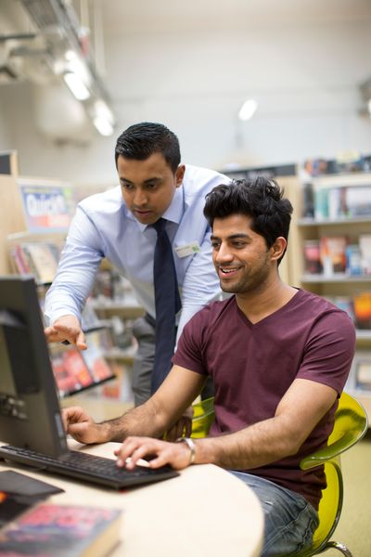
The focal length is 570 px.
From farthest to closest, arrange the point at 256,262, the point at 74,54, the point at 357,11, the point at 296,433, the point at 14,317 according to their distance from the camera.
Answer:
1. the point at 357,11
2. the point at 74,54
3. the point at 256,262
4. the point at 296,433
5. the point at 14,317

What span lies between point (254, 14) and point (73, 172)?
10.6ft

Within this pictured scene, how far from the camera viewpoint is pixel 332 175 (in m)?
4.78

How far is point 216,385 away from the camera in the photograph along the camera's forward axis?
5.34ft

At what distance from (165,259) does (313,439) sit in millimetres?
877

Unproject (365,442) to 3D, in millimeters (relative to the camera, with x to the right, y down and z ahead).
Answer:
(1295, 1175, 4086)

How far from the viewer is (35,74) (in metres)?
6.24

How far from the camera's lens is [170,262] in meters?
2.09

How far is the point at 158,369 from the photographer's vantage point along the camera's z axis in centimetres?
207

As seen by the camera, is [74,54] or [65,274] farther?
[74,54]

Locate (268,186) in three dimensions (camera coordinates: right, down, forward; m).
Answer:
(0.25, -0.27, 1.69)

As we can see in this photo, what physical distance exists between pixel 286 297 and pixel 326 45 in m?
6.78

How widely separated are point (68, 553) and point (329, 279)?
13.4 ft

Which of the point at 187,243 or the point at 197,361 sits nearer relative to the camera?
the point at 197,361

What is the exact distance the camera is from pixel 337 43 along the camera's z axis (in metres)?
7.42

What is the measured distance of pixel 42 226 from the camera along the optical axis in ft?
12.5

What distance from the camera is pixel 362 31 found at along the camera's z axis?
7344 millimetres

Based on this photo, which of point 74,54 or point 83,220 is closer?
point 83,220

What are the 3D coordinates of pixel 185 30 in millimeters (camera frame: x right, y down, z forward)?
(6, -3336, 7652)

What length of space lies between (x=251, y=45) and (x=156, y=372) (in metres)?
6.55

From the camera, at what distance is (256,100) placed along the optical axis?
7.72 m

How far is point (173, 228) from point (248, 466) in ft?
3.39

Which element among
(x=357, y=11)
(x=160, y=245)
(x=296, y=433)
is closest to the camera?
(x=296, y=433)
